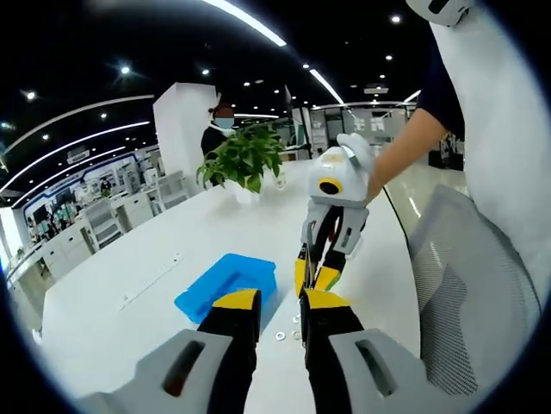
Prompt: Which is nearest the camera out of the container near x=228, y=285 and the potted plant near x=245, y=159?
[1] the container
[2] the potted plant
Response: [1] the container

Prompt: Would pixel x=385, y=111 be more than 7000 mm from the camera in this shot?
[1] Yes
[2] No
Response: [2] No

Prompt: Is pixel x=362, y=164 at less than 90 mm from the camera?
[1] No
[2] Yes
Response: [1] No

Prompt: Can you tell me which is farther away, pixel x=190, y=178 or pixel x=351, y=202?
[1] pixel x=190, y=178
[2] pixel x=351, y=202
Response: [1] pixel x=190, y=178

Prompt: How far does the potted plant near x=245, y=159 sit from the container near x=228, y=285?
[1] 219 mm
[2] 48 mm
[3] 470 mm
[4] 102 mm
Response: [3] 470 mm

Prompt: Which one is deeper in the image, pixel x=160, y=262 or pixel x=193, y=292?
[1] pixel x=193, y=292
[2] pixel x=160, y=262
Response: [2] pixel x=160, y=262

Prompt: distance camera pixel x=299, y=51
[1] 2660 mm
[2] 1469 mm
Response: [1] 2660 mm

